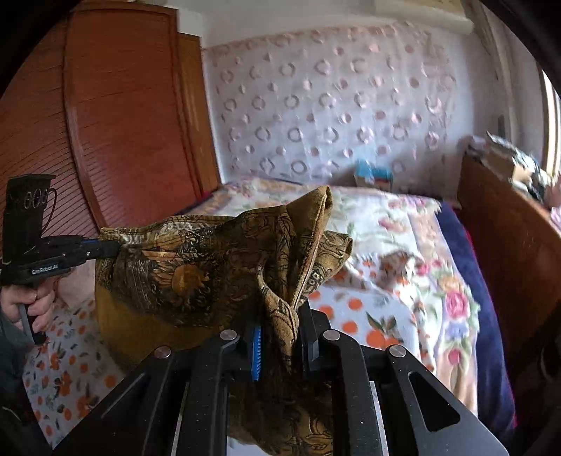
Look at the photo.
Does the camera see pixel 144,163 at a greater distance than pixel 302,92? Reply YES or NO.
NO
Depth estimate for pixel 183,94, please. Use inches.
41
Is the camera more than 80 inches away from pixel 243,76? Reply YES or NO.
NO
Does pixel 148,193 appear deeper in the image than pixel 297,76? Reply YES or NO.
NO
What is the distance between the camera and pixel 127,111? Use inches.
29
